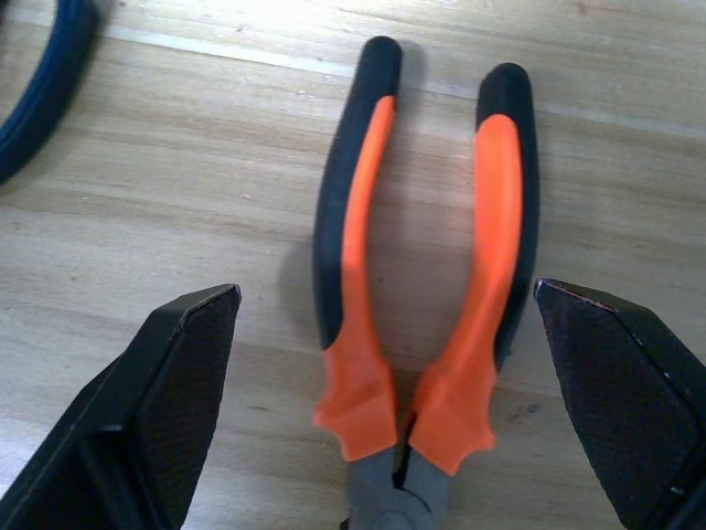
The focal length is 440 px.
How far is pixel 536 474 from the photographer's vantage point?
116mm

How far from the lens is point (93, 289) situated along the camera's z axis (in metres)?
0.125

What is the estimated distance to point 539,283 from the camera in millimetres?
103

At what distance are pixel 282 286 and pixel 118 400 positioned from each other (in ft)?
0.222

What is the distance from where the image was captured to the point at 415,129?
0.408 feet

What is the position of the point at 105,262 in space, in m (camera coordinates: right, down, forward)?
(-0.069, -0.001, 0.125)

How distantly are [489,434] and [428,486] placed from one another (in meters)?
0.019

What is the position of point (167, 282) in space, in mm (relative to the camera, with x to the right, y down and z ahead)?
(-51, 5, 124)

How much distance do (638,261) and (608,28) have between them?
7.1 cm

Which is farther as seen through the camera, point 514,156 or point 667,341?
point 514,156

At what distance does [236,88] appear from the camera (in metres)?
0.128

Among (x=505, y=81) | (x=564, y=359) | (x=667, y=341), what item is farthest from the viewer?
(x=505, y=81)

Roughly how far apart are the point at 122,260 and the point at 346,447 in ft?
0.267

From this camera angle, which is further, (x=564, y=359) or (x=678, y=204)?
(x=678, y=204)

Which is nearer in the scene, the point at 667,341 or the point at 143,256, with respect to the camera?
the point at 667,341

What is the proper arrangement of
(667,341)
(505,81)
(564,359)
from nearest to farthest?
(667,341)
(564,359)
(505,81)

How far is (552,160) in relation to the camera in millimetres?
125

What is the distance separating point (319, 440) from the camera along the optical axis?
12.2 centimetres

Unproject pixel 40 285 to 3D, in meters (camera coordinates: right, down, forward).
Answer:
(-0.088, 0.006, 0.124)

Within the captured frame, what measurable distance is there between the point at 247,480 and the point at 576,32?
163mm

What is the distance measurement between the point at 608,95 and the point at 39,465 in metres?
0.158

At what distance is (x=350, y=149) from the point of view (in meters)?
0.107

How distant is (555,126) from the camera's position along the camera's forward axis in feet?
0.413
